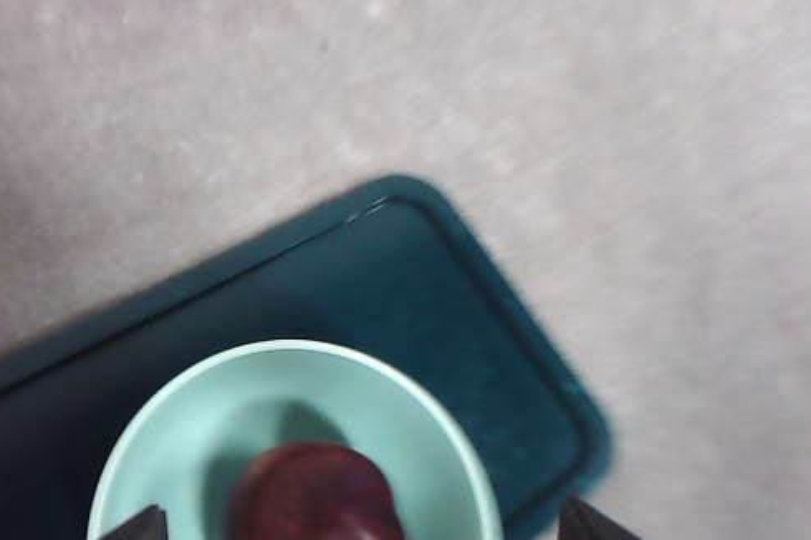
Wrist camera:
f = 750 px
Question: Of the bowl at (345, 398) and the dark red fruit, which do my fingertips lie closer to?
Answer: the dark red fruit

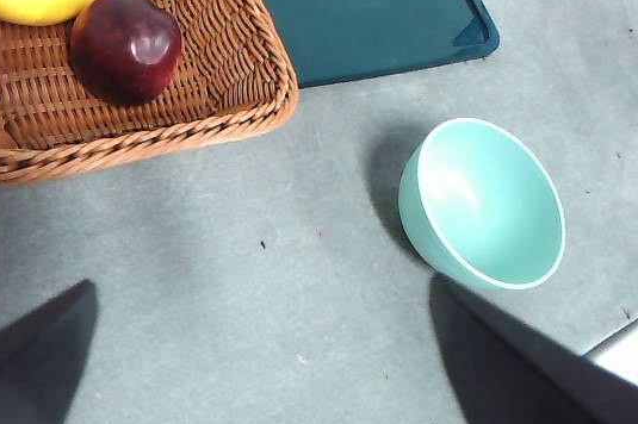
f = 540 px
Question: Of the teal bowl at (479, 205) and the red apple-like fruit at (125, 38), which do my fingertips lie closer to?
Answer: the red apple-like fruit

